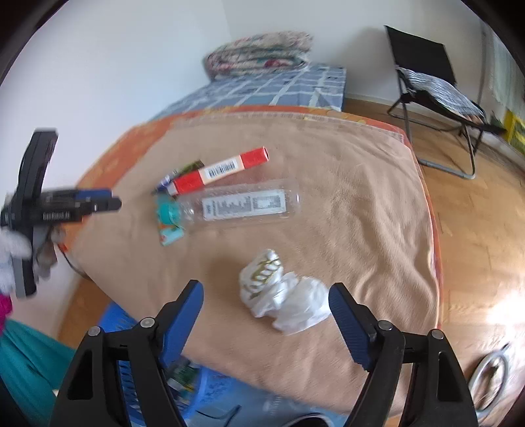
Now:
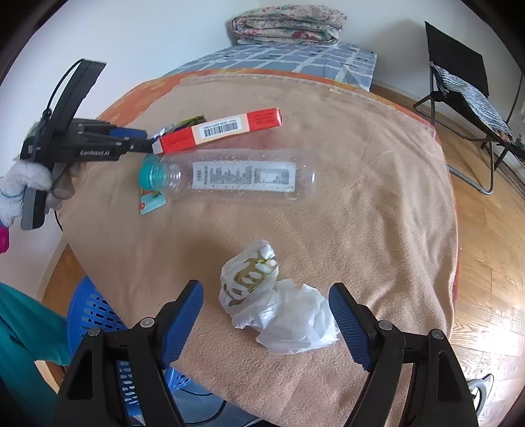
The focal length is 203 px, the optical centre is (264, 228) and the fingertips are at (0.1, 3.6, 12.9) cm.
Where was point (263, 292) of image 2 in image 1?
[273, 284]
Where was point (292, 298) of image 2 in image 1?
[295, 284]
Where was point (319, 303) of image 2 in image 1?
[315, 285]
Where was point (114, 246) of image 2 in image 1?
[141, 273]
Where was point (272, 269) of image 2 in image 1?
[277, 267]
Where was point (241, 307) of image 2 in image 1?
[259, 298]
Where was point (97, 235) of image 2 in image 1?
[123, 267]
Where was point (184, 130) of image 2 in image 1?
[193, 174]
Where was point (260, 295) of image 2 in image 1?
[271, 286]
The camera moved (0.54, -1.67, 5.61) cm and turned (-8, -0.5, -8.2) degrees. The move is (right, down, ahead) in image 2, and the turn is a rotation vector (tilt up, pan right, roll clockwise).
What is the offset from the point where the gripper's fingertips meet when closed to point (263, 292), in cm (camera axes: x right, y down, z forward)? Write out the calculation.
In image 1: (273, 284)
Lens distortion: small
Without the rotation = (273, 284) rotated by (8, 0.5, 8.2) degrees = (269, 255)
Disparity in y = 255 - 292 = -37 px
Pixels from centre = 255 - 228 = 27 px
Depth = (focal length · move down - pixels from centre · move ahead) / disparity = (203 · (-1.67) - 27 · 5.61) / (-37) = (-339.01 - 151.47) / (-37) = -490.48 / (-37) = 13.3 cm
Right of the camera ≈ -0.1 cm
Down from the camera ≈ 4.4 cm
Offset = (right, down, depth) - fingertips = (-0.1, 4.4, 13.3) - (0.1, 3.6, 12.9) = (-0.2, 0.8, 0.4) cm
Between the fingers? yes
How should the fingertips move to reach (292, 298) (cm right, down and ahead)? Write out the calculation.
In image 1: (295, 284)
Lens distortion: small
Without the rotation = (295, 284) rotated by (8, 0.5, 8.2) degrees = (290, 258)
Disparity in y = 258 - 298 = -40 px
Pixels from centre = 258 - 228 = 30 px
Depth = (focal length · move down - pixels from centre · move ahead) / disparity = (203 · (-1.67) - 30 · 5.61) / (-40) = (-339.01 - 168.3) / (-40) = -507.31 / (-40) = 12.7 cm
Right of the camera ≈ 1.8 cm
Down from the camera ≈ 4.6 cm
Offset = (right, down, depth) - fingertips = (1.8, 4.6, 12.7) - (0.1, 3.6, 12.9) = (1.7, 1.0, -0.2) cm
Between the fingers? yes
